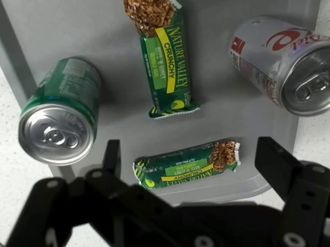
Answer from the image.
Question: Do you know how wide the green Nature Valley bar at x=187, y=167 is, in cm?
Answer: 4.3 cm

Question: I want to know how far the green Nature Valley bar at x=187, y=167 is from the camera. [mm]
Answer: 311 mm

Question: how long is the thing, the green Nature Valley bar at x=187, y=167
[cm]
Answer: 13.4 cm

